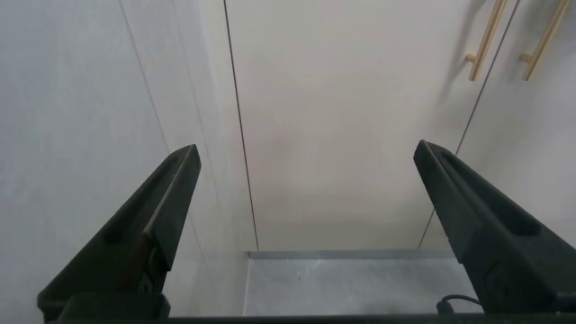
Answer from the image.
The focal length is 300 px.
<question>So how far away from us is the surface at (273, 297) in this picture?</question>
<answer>0.732 meters</answer>
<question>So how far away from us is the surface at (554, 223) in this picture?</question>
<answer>0.707 meters</answer>
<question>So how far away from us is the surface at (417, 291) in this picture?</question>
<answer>0.746 meters</answer>
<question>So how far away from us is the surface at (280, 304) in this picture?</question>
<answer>0.721 meters</answer>
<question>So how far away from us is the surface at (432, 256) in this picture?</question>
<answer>0.811 meters</answer>
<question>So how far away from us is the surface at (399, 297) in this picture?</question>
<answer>0.736 meters</answer>
